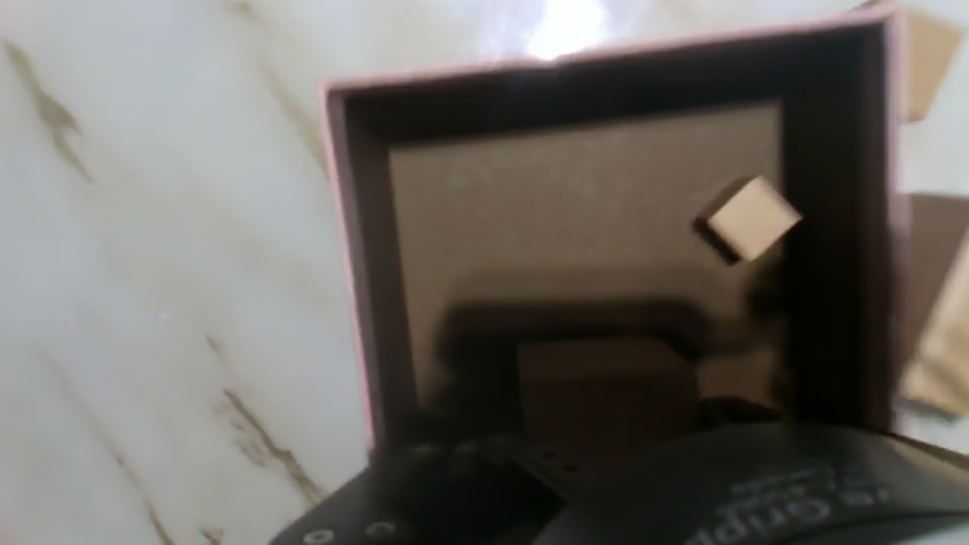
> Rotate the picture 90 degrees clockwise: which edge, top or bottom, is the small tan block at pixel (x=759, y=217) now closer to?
bottom
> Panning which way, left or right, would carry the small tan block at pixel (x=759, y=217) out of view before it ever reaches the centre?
left
